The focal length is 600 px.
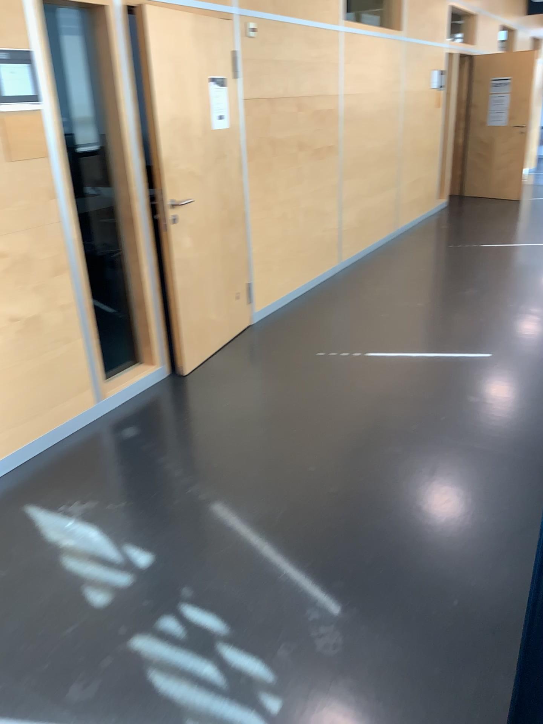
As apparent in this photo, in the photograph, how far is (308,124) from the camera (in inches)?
187

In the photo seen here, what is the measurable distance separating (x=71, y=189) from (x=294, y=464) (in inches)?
65.9

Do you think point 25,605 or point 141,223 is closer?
point 25,605

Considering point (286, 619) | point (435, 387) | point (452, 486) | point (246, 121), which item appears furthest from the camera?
point (246, 121)

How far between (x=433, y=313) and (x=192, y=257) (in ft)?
6.32

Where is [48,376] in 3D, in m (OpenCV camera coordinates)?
(-1.09, 0.11, 2.96)

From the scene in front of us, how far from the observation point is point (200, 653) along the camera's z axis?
1835mm

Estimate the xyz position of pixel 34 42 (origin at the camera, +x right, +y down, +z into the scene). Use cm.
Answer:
(-101, -133, 257)

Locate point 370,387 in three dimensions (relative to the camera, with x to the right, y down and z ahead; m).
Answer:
(0.58, 0.19, 3.46)

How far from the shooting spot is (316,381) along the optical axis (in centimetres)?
356

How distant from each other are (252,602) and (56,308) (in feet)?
5.61

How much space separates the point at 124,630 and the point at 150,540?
0.43 meters

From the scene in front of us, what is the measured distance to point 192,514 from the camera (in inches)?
97.1

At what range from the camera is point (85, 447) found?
9.88 ft

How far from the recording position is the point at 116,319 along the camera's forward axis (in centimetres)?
347

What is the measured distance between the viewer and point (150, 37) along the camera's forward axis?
3.11 meters

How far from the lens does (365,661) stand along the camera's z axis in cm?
178

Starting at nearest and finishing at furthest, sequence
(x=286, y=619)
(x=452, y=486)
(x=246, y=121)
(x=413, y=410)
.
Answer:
(x=286, y=619), (x=452, y=486), (x=413, y=410), (x=246, y=121)

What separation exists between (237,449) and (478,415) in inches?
49.7

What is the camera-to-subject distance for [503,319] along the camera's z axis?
4.36 m

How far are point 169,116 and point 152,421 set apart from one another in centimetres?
169

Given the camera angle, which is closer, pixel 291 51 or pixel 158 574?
pixel 158 574
